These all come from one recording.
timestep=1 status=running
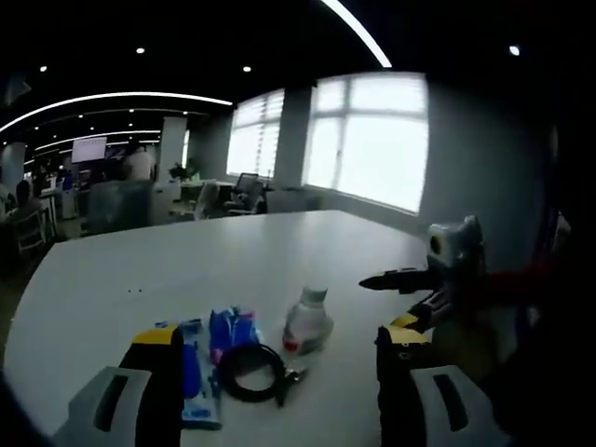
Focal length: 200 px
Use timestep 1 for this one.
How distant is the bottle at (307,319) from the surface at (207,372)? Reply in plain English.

Just about 199 mm.

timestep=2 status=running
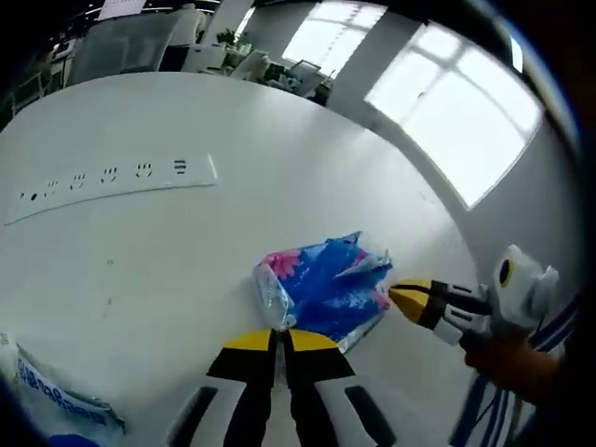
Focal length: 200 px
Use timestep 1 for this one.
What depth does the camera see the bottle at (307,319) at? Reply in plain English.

Its depth is about 295 mm.

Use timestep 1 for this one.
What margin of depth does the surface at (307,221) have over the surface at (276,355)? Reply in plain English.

My estimate is 816 mm.

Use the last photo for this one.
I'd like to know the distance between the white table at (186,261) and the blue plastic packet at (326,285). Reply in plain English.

My estimate is 107 mm.

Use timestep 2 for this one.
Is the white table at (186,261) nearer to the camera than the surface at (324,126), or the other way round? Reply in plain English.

The white table at (186,261), it seems.

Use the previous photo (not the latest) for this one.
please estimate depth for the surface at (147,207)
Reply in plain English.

Approximately 940 mm.

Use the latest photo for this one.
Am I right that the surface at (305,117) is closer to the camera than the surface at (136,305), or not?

no

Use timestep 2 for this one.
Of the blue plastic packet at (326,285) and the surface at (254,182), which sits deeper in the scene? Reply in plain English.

The surface at (254,182) is the farther one.

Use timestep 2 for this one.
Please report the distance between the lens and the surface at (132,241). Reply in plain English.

It's roughly 126 mm from the lens.

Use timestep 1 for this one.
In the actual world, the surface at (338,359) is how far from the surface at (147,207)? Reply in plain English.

~1205 mm

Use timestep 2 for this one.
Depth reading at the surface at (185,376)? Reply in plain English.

About 94 mm from the camera.

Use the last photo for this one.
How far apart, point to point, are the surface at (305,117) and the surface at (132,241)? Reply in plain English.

It's about 449 mm.

